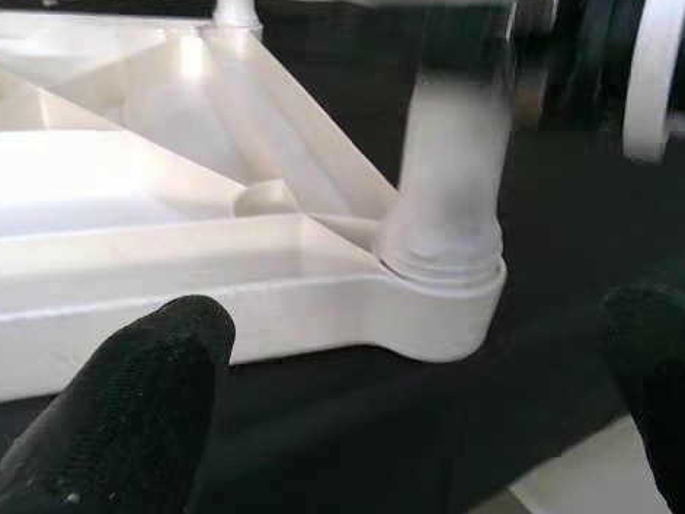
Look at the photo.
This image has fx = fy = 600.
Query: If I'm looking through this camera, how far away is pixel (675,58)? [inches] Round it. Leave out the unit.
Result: 6
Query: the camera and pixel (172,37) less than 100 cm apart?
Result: yes
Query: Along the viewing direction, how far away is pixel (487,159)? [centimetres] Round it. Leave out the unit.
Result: 24
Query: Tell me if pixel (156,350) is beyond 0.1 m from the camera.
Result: no
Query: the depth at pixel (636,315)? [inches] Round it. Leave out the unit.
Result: 3
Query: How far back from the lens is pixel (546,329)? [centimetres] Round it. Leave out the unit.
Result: 30
